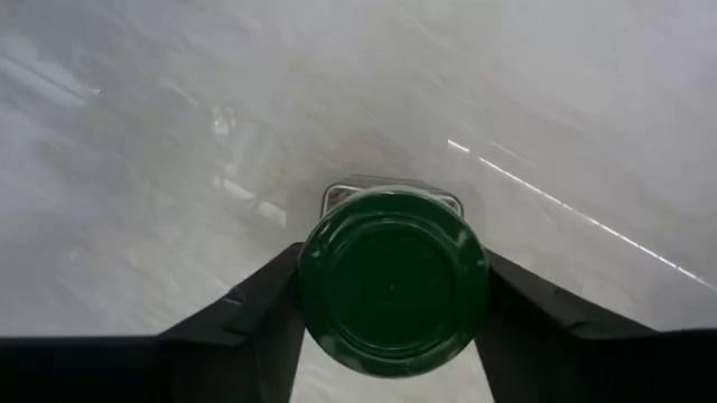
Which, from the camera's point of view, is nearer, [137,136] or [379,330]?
[379,330]

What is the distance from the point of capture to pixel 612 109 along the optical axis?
179mm

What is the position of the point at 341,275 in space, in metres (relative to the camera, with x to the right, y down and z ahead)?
(-0.004, 0.017, 0.085)

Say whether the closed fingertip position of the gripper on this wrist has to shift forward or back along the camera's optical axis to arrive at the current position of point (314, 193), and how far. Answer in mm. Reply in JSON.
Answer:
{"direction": "forward", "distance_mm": 83}

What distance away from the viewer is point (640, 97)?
178 millimetres

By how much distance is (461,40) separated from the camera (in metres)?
0.180

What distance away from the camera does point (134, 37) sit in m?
0.190

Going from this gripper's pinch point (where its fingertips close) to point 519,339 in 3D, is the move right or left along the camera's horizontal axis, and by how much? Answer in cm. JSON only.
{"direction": "right", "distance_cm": 2.2}

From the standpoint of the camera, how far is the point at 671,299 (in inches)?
7.38

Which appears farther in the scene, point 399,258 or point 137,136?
point 137,136

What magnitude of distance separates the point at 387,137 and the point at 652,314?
0.167 meters

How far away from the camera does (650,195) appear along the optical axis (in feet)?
0.600

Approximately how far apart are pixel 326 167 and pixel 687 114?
0.181m

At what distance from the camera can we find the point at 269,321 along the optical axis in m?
0.065

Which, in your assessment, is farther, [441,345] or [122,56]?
[122,56]

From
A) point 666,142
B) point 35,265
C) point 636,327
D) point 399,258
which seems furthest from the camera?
point 35,265

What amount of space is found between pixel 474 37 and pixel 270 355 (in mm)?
174

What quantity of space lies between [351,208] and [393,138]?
0.109 meters

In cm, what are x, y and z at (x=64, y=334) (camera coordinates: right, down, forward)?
(-17.0, 7.7, 21.0)

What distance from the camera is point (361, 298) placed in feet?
0.278

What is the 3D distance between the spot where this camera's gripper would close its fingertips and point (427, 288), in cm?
2.5

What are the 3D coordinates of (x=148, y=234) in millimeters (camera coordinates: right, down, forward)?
(-115, 19, 200)

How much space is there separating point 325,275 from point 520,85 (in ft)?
0.494

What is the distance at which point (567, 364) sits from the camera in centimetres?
6.0

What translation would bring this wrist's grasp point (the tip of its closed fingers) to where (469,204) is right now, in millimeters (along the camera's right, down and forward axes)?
(47, -17, 79)

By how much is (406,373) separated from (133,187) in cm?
18.1

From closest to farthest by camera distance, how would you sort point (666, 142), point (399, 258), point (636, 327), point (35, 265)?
point (636, 327) < point (399, 258) < point (666, 142) < point (35, 265)
